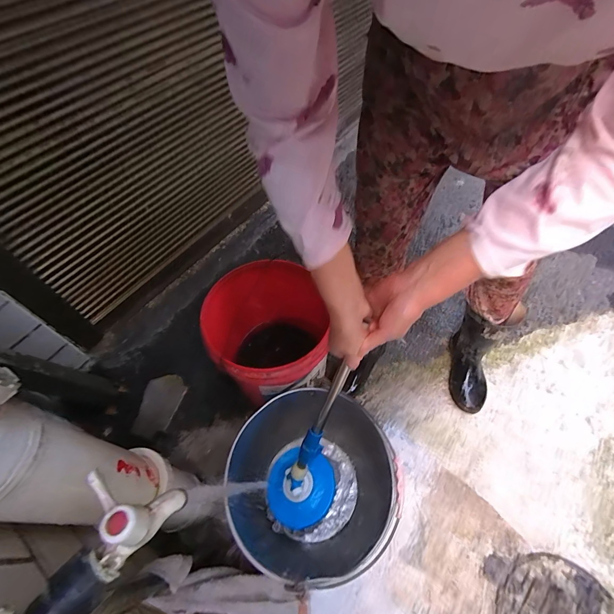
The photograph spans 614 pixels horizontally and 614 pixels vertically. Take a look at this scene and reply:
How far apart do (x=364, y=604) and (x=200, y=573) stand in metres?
0.431

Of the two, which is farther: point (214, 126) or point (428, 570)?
point (214, 126)

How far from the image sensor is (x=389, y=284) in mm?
432

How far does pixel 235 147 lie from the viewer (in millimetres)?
1286

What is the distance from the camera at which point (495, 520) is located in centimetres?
83.1

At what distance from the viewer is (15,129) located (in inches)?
28.82

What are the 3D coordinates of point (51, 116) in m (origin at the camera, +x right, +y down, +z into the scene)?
(-0.593, -0.441, 0.758)

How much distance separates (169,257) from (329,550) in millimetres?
1062

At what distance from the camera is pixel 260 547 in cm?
75.3

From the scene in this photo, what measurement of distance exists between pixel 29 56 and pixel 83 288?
59.8 centimetres

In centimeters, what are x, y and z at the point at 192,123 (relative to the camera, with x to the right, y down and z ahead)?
(-37.9, -60.9, 108.6)

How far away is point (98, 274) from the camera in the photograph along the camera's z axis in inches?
41.43

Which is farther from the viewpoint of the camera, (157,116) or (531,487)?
(157,116)

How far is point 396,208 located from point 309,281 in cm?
53.8

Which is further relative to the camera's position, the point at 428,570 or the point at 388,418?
the point at 388,418

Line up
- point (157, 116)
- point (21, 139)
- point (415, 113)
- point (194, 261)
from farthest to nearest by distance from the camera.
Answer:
point (194, 261) > point (157, 116) > point (21, 139) > point (415, 113)

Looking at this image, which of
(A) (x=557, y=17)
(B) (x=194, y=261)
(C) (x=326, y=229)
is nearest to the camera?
(A) (x=557, y=17)

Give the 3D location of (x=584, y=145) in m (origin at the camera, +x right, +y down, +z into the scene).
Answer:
(0.251, -0.146, 0.296)

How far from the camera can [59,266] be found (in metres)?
0.949

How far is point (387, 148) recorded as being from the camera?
1.766 ft

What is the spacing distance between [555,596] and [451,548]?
0.236 metres

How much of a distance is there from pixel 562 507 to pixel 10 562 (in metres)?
1.124

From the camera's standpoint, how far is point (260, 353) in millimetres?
1008
